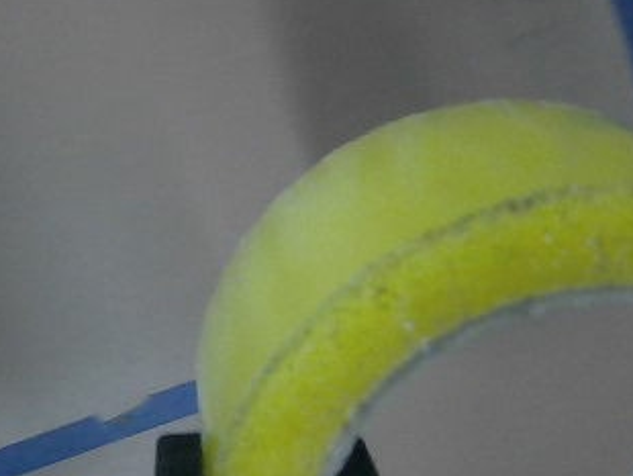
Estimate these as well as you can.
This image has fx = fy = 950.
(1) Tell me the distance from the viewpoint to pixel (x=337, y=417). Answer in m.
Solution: 0.131 meters
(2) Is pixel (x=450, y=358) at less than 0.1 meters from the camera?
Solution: no
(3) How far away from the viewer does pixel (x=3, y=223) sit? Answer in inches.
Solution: 10.5 inches
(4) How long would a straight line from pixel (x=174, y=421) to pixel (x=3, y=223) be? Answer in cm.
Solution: 7.8 centimeters
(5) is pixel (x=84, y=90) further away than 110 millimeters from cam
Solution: yes
